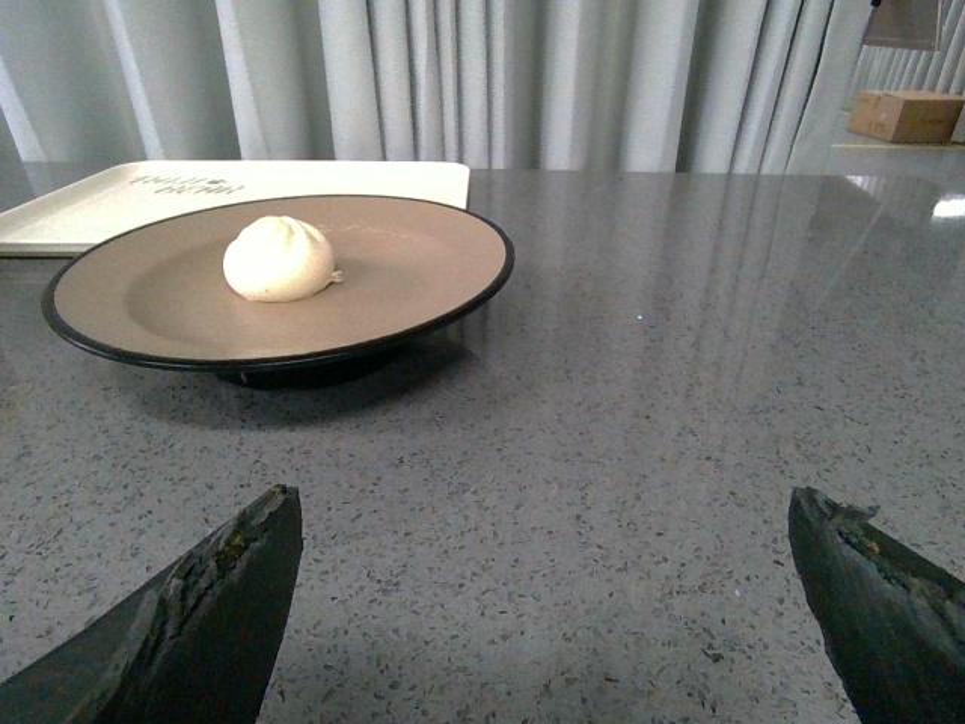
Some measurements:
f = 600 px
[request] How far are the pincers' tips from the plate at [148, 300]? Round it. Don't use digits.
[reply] Twenty-eight centimetres.
